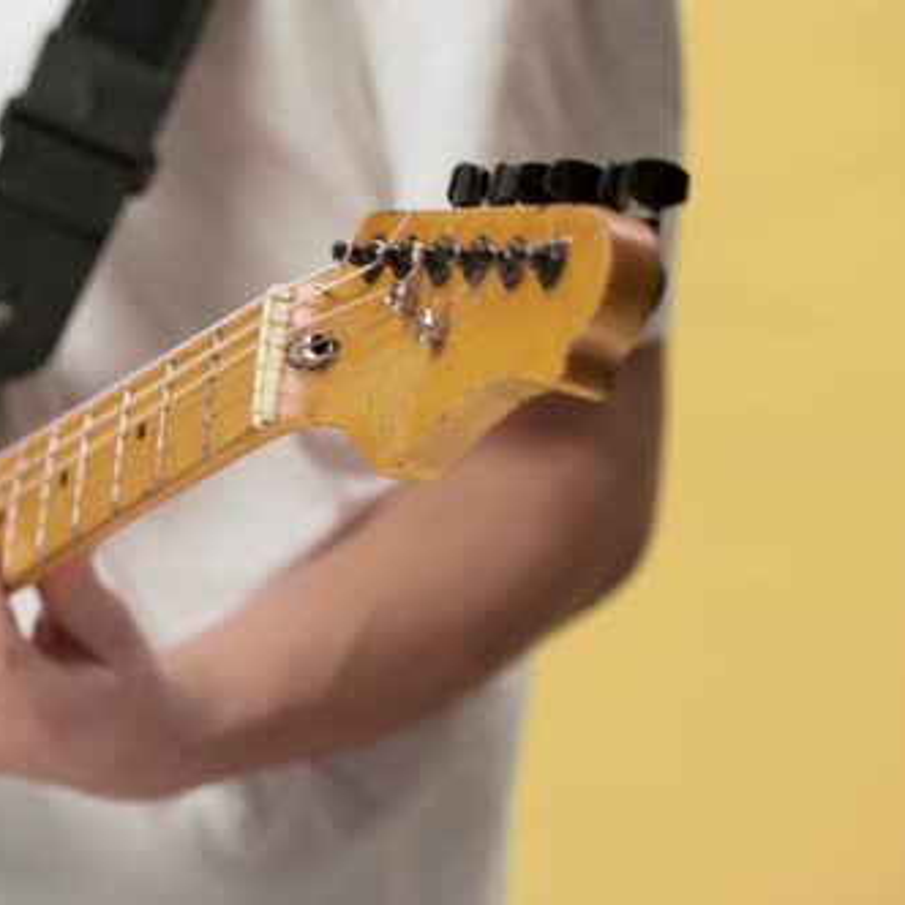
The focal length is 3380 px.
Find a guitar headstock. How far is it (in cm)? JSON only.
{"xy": [464, 323], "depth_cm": 137.4}
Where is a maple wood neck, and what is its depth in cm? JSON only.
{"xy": [257, 385], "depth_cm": 147.1}
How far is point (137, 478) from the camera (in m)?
1.576
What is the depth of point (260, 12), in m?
1.840
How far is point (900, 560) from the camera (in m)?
2.040
